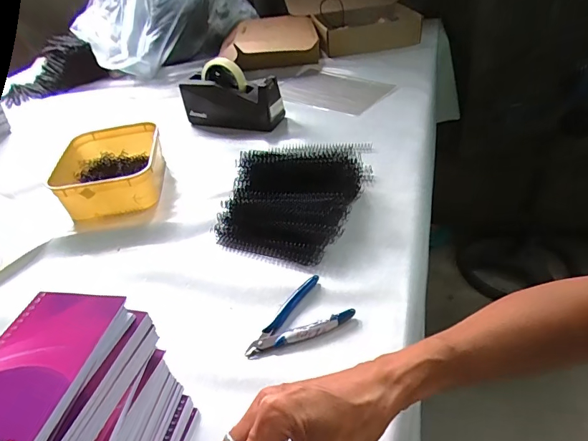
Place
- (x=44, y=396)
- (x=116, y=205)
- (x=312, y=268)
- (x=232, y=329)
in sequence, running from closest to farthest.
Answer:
1. (x=44, y=396)
2. (x=232, y=329)
3. (x=312, y=268)
4. (x=116, y=205)

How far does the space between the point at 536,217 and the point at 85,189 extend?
168.6cm

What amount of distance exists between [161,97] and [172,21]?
210 mm

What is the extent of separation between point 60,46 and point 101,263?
36.07 inches

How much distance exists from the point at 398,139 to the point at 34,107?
0.95m

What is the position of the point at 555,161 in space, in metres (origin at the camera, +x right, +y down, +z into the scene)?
(0.919, -0.208, 1.442)

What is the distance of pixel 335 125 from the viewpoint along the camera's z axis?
0.86 meters

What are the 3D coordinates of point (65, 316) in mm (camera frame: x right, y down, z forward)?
(-166, 69, 298)

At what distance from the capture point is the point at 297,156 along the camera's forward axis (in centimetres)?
57.0

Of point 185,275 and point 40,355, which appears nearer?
point 40,355

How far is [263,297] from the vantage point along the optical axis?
0.48 m

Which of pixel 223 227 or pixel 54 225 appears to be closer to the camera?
pixel 223 227

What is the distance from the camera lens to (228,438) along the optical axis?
0.25m

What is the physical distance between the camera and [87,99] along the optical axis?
1.12m

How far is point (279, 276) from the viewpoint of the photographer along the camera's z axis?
1.674 ft

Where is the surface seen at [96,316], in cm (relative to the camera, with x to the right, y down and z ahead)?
(-14.2, 6.9, 29.4)

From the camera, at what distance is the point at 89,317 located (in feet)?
0.96

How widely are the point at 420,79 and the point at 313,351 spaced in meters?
0.75

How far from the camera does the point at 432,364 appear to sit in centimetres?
26.8

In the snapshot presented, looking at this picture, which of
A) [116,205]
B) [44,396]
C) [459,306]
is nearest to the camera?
[44,396]

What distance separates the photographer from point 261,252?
1.771 feet

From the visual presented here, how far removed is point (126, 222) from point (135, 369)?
37.2 cm

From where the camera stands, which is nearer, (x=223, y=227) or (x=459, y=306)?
(x=223, y=227)
